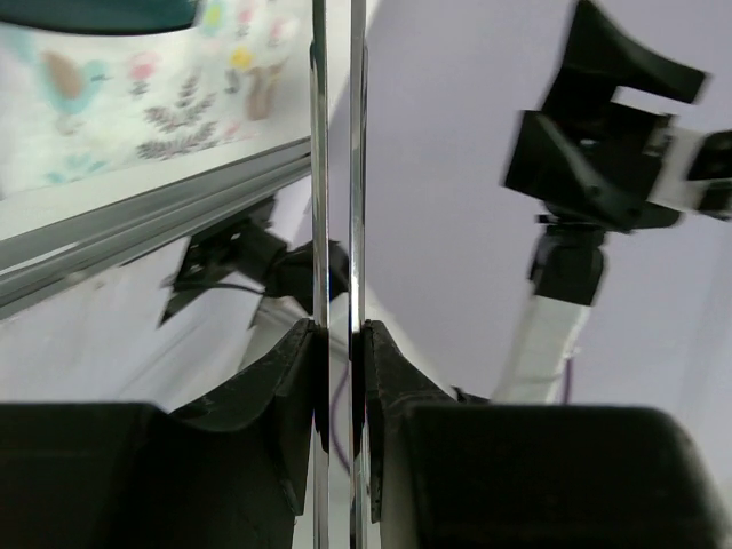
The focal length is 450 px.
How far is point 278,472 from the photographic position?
0.231 feet

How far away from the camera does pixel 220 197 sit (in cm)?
46.6

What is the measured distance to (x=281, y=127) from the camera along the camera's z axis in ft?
1.734

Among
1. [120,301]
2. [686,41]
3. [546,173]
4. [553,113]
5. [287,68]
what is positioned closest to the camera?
[546,173]

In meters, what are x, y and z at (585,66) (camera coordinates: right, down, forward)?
(0.169, -0.157, 0.329)

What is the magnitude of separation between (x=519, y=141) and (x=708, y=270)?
57.1cm

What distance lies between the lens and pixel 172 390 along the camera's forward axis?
0.664 m

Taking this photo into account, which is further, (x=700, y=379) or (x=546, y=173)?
(x=700, y=379)

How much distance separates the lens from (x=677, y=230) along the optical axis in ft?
2.194

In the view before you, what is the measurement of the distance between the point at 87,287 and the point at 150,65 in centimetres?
16.4

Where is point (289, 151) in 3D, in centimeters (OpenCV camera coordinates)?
(-9.0, -17.0, 60.0)

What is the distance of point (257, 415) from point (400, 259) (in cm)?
75.9

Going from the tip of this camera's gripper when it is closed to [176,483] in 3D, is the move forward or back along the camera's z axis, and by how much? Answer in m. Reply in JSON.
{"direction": "back", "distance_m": 0.109}

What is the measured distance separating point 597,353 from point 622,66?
1.933ft

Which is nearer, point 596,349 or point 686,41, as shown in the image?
point 686,41

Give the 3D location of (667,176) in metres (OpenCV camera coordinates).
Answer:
(0.232, -0.076, 0.332)

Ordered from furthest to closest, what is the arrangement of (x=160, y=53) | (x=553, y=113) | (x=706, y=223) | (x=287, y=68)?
1. (x=706, y=223)
2. (x=287, y=68)
3. (x=553, y=113)
4. (x=160, y=53)

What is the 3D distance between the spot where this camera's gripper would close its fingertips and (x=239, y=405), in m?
0.073

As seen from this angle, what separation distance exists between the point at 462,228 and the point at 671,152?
442 millimetres

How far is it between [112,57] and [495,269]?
66.6 cm

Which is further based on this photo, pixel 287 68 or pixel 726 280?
pixel 726 280

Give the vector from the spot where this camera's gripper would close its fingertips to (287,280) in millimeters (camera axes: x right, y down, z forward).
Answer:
(-74, -15, 361)

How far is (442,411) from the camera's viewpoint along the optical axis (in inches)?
1.34

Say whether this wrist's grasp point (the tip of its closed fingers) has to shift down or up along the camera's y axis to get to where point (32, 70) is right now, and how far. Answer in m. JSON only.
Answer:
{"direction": "up", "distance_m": 0.112}

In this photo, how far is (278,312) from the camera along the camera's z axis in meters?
0.980

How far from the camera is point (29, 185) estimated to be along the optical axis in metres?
0.234

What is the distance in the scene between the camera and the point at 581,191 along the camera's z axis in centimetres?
31.5
